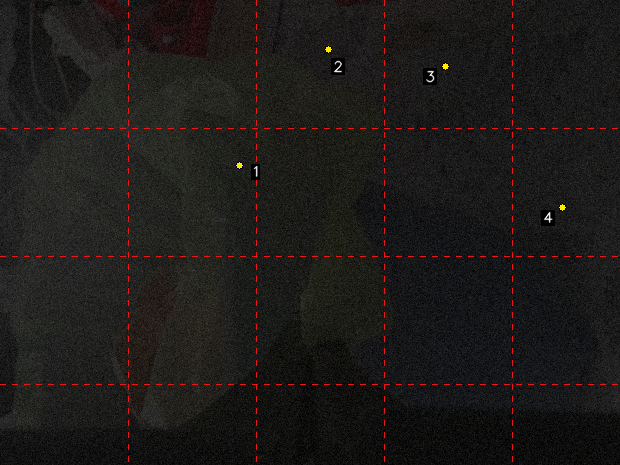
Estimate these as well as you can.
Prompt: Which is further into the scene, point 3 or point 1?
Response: Point 3.

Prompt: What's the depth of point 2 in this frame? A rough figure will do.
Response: 605 mm.

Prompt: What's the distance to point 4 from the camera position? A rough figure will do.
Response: 368 mm.

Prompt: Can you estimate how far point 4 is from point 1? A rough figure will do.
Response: 286 mm.

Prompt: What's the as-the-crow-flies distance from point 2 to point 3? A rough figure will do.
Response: 176 mm.

